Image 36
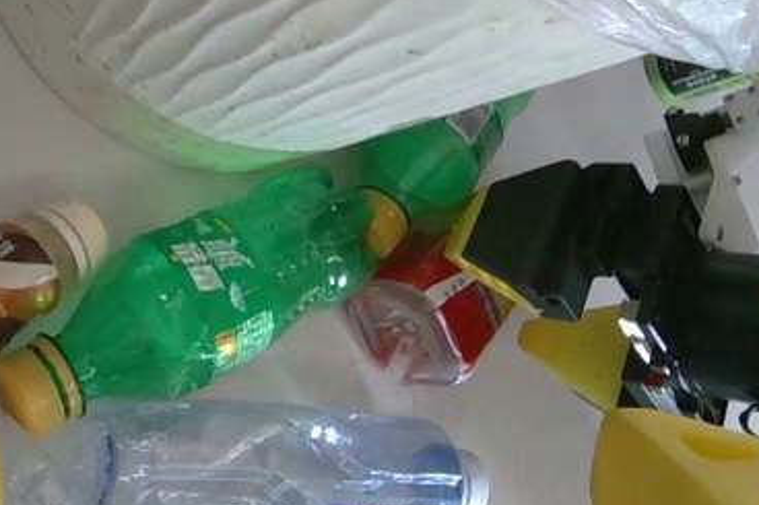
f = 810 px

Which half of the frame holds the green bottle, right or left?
left

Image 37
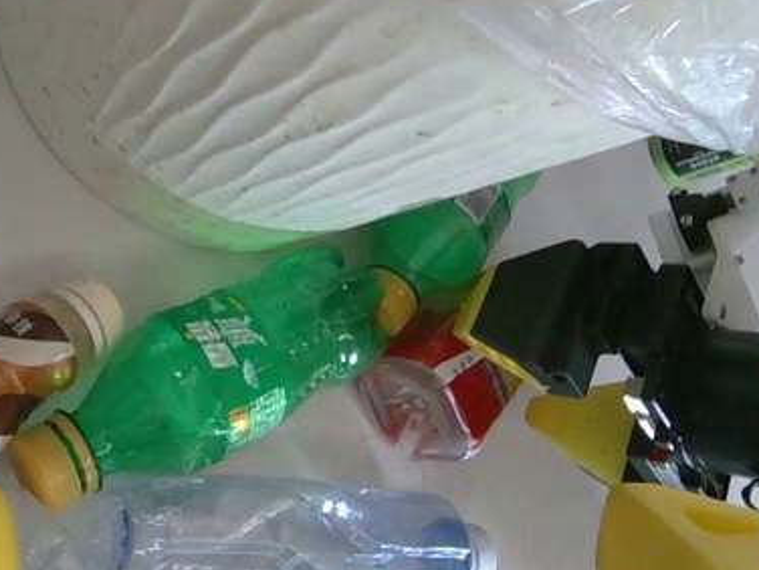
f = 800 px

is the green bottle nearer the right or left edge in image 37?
left

